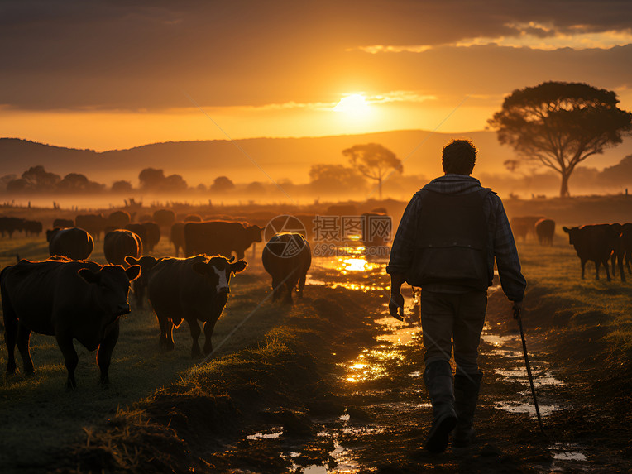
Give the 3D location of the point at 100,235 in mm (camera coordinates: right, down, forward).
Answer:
(-17649, -132, 50867)

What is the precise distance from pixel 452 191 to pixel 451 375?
5.93ft

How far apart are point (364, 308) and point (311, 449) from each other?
10.5m

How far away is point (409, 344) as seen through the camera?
12246 millimetres

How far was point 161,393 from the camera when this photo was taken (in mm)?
7940

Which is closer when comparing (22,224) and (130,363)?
(130,363)

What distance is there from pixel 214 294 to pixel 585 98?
58.1 metres

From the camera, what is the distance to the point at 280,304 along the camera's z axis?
55.1 feet

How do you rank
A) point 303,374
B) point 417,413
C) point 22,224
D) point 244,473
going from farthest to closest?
point 22,224 → point 303,374 → point 417,413 → point 244,473

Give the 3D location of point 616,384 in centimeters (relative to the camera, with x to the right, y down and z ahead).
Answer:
(420, 206, 853)

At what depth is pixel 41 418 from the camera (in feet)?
22.1

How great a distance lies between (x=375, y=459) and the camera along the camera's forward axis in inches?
242

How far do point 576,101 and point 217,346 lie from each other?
5789 centimetres

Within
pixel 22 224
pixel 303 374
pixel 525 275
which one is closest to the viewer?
pixel 303 374

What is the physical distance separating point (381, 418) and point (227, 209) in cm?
6985

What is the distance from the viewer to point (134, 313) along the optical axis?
15.5 m

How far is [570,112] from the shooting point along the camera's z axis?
59916 mm

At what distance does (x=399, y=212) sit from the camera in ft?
226

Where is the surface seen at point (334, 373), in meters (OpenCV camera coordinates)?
(0.31, 2.29, 10.32)

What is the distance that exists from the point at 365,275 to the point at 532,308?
8747 millimetres

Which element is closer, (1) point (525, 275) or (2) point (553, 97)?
(1) point (525, 275)

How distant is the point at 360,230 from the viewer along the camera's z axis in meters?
47.6

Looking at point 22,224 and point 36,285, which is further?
point 22,224
